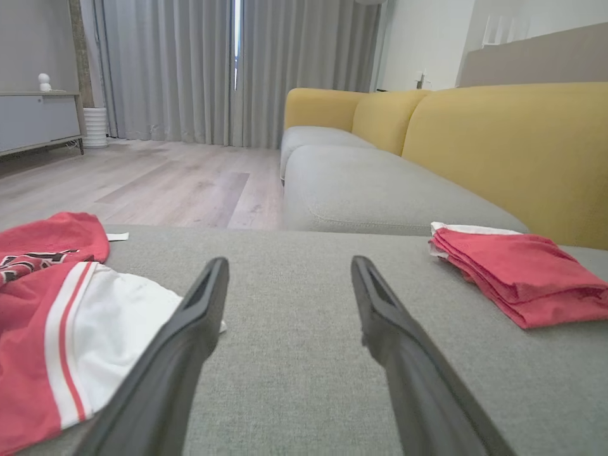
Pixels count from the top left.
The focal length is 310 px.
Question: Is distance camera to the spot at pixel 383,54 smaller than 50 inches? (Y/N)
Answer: N.

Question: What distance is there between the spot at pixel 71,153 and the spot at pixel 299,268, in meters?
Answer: 3.040

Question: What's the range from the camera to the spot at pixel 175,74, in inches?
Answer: 131.3

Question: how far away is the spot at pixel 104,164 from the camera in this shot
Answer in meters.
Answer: 2.289

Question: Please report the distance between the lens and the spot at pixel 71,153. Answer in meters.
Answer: 2.547

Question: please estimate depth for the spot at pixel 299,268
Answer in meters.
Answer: 0.354

